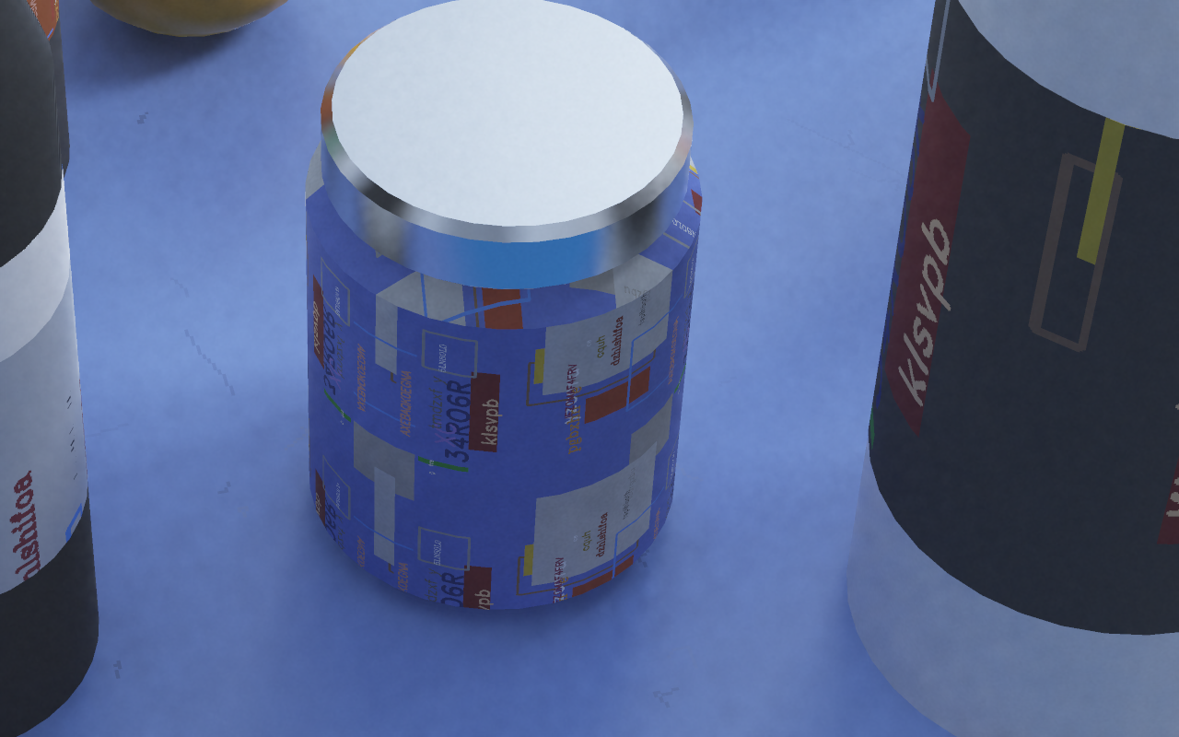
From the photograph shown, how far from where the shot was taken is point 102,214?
2.362ft

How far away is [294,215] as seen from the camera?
72.3 cm

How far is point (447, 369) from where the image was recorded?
59.4 cm

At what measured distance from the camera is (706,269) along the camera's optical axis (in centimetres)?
71.7

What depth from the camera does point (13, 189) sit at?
0.533m

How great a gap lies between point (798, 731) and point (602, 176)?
116mm

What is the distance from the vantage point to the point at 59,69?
0.710 meters

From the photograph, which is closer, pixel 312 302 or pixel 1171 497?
pixel 1171 497

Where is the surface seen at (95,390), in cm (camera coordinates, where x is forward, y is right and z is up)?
(68.2, -10.1, -0.4)

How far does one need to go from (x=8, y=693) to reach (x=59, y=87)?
6.20 inches

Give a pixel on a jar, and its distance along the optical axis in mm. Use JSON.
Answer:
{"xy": [498, 300], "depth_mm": 585}

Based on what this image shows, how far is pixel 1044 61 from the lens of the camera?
52.0 cm

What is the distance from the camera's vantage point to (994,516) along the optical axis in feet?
1.927

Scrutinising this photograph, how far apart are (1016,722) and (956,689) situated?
13mm

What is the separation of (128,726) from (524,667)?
7.5cm

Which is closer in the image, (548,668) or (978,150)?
(978,150)

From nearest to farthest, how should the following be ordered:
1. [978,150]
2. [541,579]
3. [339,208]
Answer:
[978,150]
[339,208]
[541,579]

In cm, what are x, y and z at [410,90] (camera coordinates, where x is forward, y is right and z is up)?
(59.9, -3.2, 5.0)
